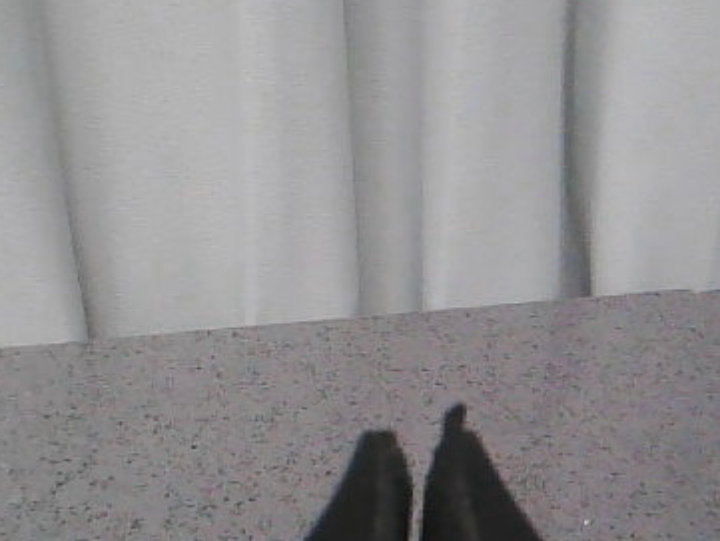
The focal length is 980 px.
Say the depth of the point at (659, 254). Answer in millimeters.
623 mm, roughly.
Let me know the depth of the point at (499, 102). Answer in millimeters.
The depth is 567 mm.
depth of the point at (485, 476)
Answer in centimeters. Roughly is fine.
Depth: 10 cm.
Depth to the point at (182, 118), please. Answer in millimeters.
Roughly 550 mm.
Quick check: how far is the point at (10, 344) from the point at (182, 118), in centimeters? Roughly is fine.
16 cm
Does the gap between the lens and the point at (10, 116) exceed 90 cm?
No
